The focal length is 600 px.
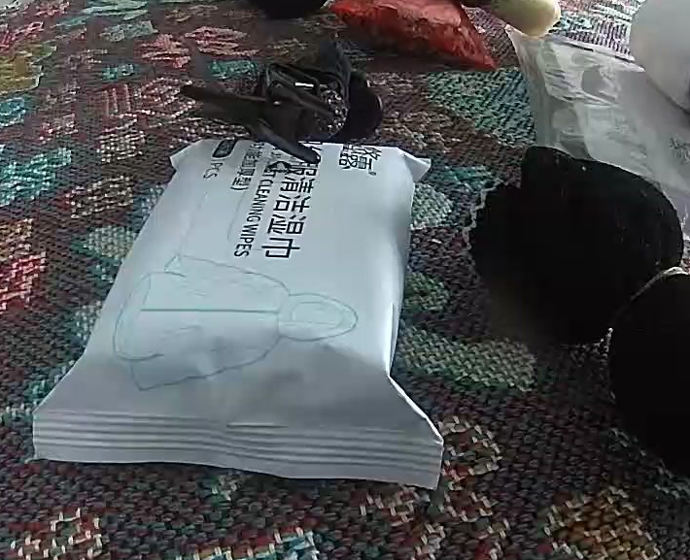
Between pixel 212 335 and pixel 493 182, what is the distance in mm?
135

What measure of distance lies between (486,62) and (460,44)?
0.02 m

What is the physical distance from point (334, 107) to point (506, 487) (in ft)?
0.41

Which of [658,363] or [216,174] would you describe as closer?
[658,363]

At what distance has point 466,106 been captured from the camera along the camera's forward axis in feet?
0.86

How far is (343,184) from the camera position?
0.16 metres

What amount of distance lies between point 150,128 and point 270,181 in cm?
10.5

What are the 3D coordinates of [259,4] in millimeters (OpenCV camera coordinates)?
(-51, -181, 357)

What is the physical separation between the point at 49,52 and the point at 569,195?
33.6 centimetres

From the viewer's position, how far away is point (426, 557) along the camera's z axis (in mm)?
110

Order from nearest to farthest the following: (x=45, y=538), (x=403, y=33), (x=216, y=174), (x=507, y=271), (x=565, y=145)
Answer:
(x=45, y=538) → (x=507, y=271) → (x=216, y=174) → (x=565, y=145) → (x=403, y=33)

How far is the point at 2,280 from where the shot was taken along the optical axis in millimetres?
169

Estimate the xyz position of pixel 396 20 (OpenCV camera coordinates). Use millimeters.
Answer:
(26, -132, 281)

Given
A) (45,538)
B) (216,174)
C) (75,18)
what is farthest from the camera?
(75,18)

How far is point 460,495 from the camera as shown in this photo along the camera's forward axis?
0.12 meters

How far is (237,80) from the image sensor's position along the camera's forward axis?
0.912 ft

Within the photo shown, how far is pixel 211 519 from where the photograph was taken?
113mm

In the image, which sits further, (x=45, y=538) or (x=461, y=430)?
(x=461, y=430)

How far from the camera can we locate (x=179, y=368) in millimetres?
117

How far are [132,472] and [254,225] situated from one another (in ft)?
0.22

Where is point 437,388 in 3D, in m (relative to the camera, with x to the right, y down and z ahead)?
(0.023, 0.026, 0.144)

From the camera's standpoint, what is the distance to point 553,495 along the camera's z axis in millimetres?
122

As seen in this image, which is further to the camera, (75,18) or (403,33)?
(75,18)
